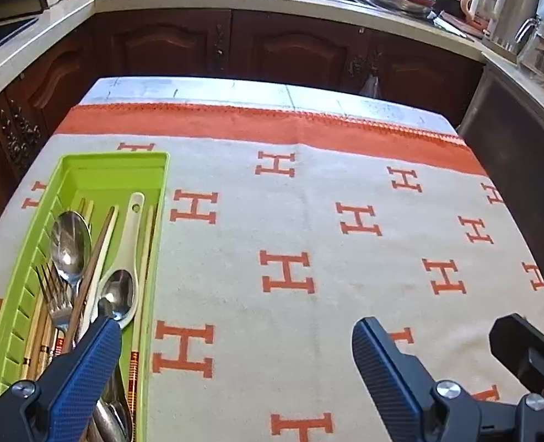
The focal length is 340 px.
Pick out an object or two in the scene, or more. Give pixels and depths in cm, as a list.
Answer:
- orange-and-cream cloth (302, 230): 34.0 cm
- fork (54, 292): 23.8 cm
- long green tray (115, 164): 31.7 cm
- white ladle-style spoon (129, 230): 27.2 cm

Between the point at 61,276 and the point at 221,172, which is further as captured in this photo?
the point at 221,172

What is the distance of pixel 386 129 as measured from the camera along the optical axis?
506 millimetres

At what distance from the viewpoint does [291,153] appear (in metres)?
0.42

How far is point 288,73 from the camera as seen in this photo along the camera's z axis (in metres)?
0.84

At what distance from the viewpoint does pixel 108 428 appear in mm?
176

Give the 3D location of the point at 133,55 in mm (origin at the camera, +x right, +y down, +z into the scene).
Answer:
(-351, -436, 755)

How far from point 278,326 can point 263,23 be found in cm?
74.0

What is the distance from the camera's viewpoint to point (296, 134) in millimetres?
451

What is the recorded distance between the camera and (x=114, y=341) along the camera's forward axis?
104 mm

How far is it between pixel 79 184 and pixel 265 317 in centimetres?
24.0

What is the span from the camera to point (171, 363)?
23.2cm

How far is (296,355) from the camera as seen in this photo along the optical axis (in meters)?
0.25

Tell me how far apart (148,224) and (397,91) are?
33.53 inches

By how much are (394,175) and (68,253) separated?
1.280 feet

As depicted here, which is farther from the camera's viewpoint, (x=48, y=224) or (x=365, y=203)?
(x=365, y=203)

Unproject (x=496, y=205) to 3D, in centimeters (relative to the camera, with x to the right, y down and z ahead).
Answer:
(34.3, -2.4, 43.3)

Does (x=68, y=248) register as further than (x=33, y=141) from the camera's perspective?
No
